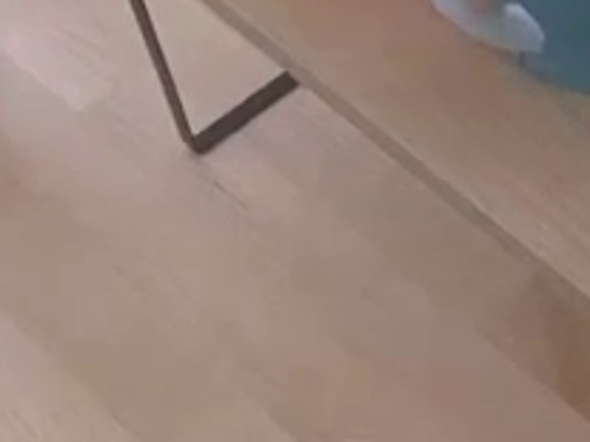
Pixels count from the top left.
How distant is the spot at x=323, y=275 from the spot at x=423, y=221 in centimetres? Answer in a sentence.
It's about 5.6 cm.
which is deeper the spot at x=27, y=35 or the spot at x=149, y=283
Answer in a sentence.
The spot at x=27, y=35 is further away.
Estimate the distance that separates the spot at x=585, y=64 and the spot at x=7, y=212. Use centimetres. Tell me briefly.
Around 30.8 cm.
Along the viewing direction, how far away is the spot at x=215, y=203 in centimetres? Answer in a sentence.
The camera is 47.5 cm from the spot at x=215, y=203.
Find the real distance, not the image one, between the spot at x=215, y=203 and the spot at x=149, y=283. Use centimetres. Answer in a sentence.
It's about 5.2 cm.
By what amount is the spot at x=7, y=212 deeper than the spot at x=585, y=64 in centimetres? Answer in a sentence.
The spot at x=7, y=212 is farther by 20.1 cm.
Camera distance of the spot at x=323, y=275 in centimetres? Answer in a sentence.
The depth is 44.4 cm.
